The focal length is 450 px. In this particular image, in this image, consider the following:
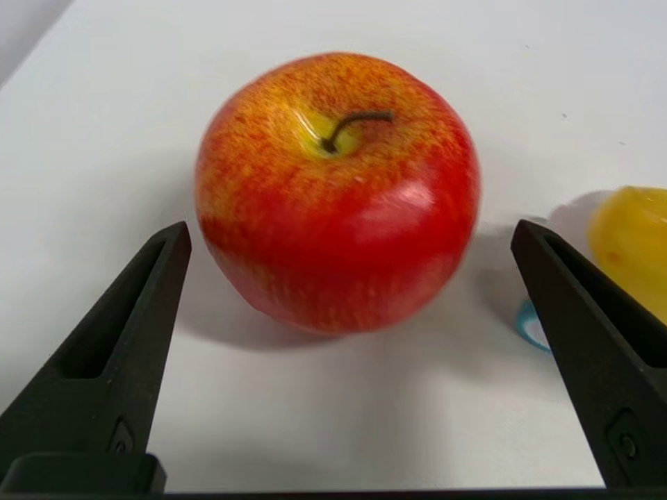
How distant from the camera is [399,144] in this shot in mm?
108

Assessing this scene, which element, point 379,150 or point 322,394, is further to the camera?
point 322,394

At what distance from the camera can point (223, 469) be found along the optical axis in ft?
0.47

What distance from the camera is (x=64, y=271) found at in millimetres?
179

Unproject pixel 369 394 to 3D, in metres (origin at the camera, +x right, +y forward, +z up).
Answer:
(0.012, 0.154, -0.050)

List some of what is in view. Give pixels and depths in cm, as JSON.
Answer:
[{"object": "table", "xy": [46, 173], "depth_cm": 20.5}, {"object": "apple", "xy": [336, 192], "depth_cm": 10.1}]

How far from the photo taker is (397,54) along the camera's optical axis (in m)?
0.24

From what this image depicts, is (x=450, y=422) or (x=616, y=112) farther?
(x=616, y=112)

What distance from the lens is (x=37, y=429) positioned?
0.06 meters

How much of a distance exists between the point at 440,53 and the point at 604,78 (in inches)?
3.27

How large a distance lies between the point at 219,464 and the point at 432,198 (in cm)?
10.9

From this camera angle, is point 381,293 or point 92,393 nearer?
point 92,393

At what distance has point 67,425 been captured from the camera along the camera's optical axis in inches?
2.49

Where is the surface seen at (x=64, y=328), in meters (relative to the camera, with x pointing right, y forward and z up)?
(-0.102, 0.166, -0.030)

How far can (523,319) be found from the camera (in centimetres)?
15.2

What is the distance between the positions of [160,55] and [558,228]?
21.8cm

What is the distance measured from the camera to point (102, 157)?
0.21 m

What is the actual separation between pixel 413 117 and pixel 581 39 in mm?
194
